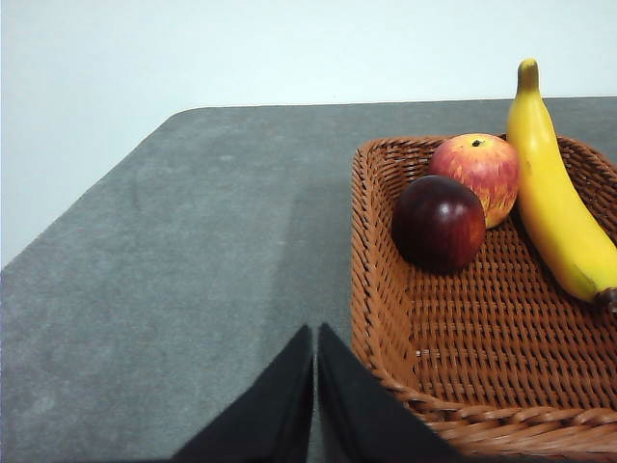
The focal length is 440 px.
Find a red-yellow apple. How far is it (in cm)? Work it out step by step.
Pixel: (475, 172)
Opposite edges: (451, 138), (514, 202)
Size in the image = sqrt((514 - 451)^2 + (202 - 138)^2) = 90 px
True size: about 6.8 cm
Depth = focal length * true size / size in the image = 440 * 6.8 / 90 = 33.2 cm
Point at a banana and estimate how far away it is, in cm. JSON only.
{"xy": [549, 193], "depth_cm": 31.8}
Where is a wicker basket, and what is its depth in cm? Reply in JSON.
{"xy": [462, 357], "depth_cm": 25.2}
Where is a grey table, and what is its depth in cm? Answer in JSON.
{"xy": [193, 252], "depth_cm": 36.6}
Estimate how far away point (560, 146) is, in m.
0.371
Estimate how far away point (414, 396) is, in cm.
17.0
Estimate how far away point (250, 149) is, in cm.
55.6
